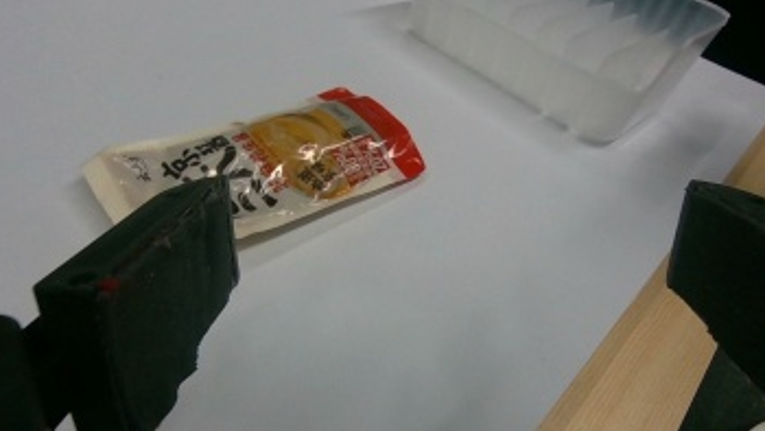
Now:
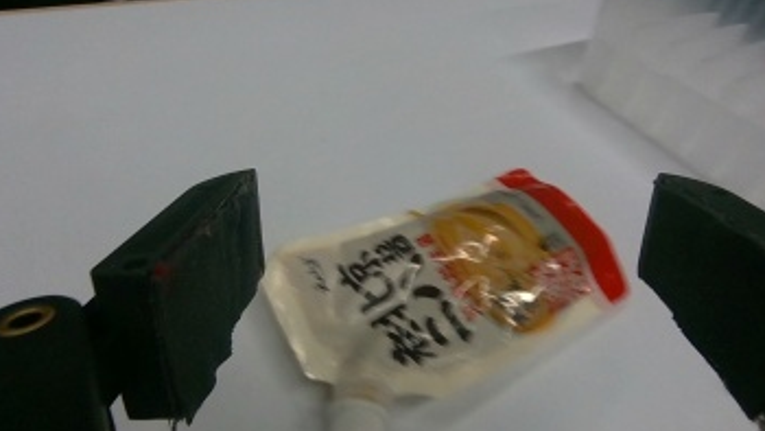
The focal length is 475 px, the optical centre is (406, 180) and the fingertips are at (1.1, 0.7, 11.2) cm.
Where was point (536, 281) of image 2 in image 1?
[337, 160]
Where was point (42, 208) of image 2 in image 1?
out of view
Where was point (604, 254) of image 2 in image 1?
[401, 140]
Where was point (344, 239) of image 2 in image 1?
[170, 144]
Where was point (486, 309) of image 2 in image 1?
[291, 183]
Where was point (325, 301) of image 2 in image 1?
[146, 187]
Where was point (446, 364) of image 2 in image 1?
[252, 222]
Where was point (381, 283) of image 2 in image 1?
[198, 170]
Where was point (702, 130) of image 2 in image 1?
[500, 52]
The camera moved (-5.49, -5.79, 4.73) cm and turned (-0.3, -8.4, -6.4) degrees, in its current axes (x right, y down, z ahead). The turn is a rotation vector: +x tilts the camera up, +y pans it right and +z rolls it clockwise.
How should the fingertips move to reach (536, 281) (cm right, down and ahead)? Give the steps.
Same point in image 1: (337, 160)
Lens distortion: small
With the camera's turn undone = (337, 160) rotated by (0.3, 8.4, 6.4) degrees = (410, 154)
Shift in y = 154 - 281 = -127 px
Pixels from centre = 154 - 180 = -26 px
Depth = (focal length * move down - pixels from centre * move ahead) / shift = (475 * (-5.79) - (-26) * 4.73) / (-127) = (-2750.25 - (-122.98)) / (-127) = -2627.27 / (-127) = 20.7 cm
Right of the camera = (x - centre x) * depth / focal length = (536 - 406) * 20.7 / 475 = 5.7 cm
Down from the camera = (y - centre y) * depth / focal length = (281 - 180) * 20.7 / 475 = 4.4 cm
Offset = (right, down, depth) - fingertips = (5.7, 4.4, 20.7) - (1.1, 0.7, 11.2) = (4.6, 3.7, 9.5) cm
Between the fingers? no
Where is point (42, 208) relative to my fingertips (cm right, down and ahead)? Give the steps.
Same point in image 1: out of view, so can't triangulate
Estimated depth: about 20.8 cm
Right of the camera: about -16.1 cm
Down from the camera: about 1.3 cm
Offset = (right, down, depth) - fingertips = (-16.1, 1.3, 20.8) - (1.1, 0.7, 11.2) = (-17.2, 0.6, 9.6) cm
Between the fingers? no
